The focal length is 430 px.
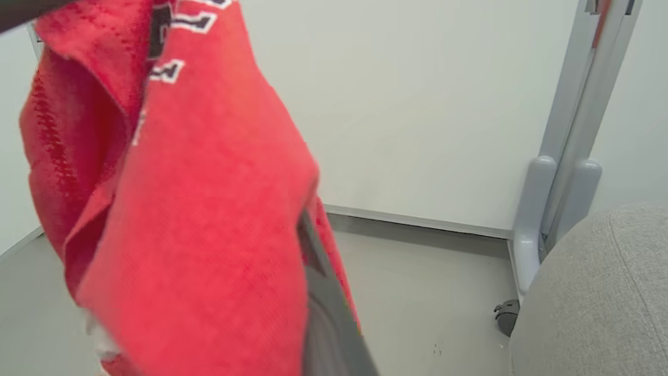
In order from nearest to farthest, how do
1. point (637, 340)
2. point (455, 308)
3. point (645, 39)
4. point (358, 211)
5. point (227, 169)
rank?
point (227, 169) < point (637, 340) < point (645, 39) < point (455, 308) < point (358, 211)

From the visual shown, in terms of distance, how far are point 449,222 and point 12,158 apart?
0.85 metres

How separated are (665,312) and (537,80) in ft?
1.49

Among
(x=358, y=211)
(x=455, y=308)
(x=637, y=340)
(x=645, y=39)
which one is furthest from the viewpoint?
(x=358, y=211)

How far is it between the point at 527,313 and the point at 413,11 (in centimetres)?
46.1

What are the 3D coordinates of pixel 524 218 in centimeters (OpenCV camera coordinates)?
(32.8, 5.3, 81.0)

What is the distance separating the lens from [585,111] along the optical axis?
0.72 metres

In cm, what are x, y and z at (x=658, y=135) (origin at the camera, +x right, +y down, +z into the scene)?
(47.9, -8.0, 70.9)

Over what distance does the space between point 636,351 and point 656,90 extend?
501 millimetres

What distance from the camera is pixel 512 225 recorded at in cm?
83.8

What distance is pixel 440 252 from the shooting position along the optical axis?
899mm

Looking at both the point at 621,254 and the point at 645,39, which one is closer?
the point at 621,254

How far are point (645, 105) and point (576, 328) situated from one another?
0.46 m

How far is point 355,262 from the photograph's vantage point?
86.6 centimetres

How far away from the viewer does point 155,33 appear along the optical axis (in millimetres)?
108

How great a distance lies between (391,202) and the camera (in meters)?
0.87

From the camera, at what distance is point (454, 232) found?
0.96 meters

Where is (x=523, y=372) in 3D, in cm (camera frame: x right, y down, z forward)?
(19.2, 19.1, 48.0)

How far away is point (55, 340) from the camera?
66.7cm

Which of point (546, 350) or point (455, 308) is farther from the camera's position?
point (455, 308)

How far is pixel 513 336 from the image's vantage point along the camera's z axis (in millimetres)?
561

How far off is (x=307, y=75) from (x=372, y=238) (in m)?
0.37

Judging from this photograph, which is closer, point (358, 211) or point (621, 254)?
point (621, 254)
